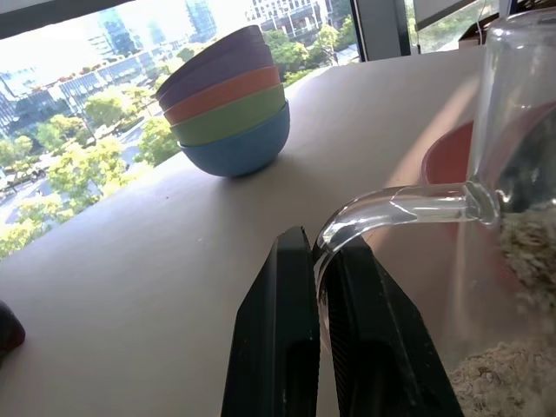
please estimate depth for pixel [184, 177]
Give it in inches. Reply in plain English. Measured from the camera, pixel [184, 177] is 17.4 inches away.
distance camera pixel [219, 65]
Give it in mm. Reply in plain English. The estimated depth of pixel [219, 65] from the camera is 299 millimeters.
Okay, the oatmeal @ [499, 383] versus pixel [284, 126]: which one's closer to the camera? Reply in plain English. Comparing how far the oatmeal @ [499, 383] and pixel [284, 126] are from the camera, the nearer is the oatmeal @ [499, 383].
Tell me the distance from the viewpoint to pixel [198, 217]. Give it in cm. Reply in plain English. Pixel [198, 217] sits 33.8 centimeters from the camera.
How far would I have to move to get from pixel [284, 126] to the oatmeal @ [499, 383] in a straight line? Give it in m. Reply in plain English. A string stretched from pixel [284, 126] to the oatmeal @ [499, 383] would measure 0.300 meters.
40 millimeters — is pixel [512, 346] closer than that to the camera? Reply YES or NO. NO.
